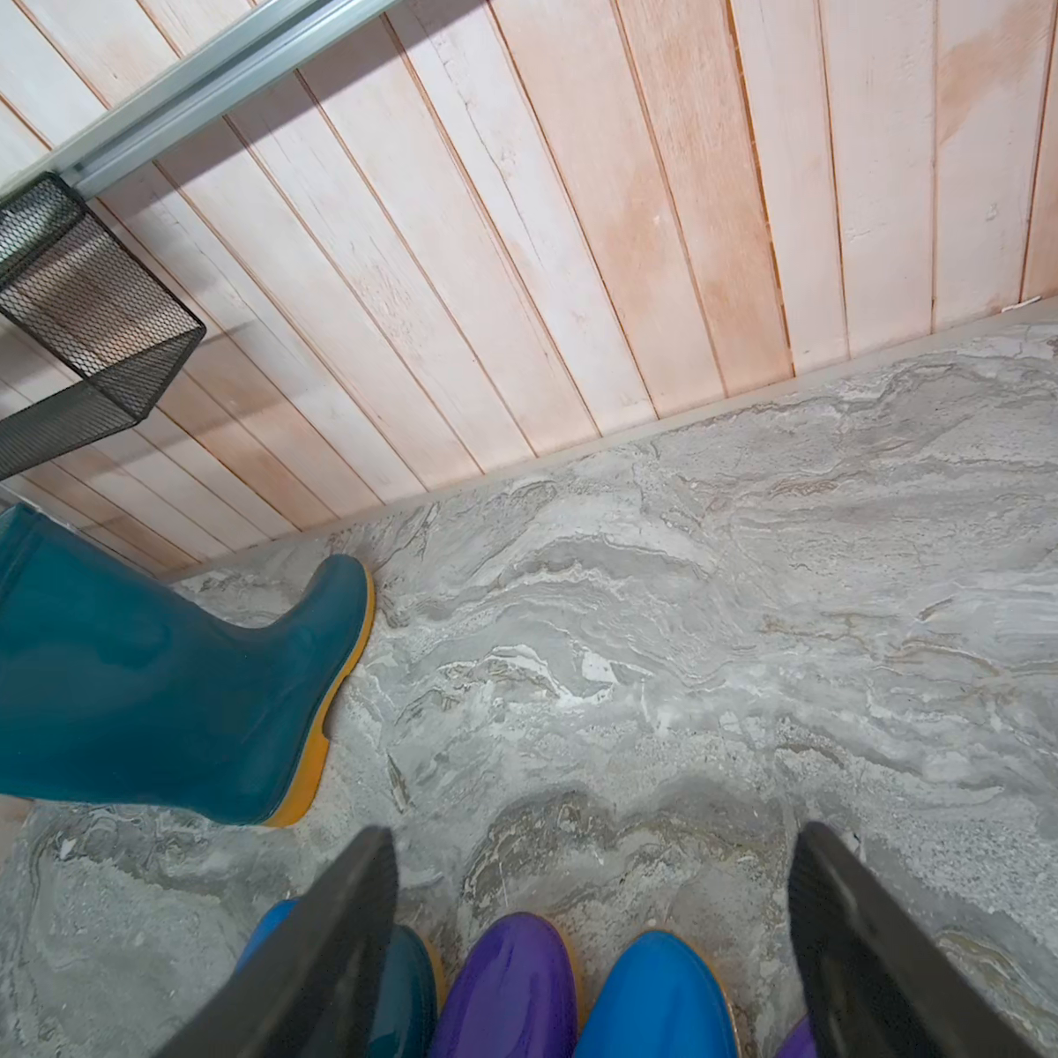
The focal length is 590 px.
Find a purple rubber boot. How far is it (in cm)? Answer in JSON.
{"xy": [510, 1008], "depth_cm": 31.6}
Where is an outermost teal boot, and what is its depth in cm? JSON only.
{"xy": [81, 689], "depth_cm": 36.5}
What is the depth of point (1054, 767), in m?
0.315
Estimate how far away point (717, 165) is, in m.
0.435
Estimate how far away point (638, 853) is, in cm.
37.7
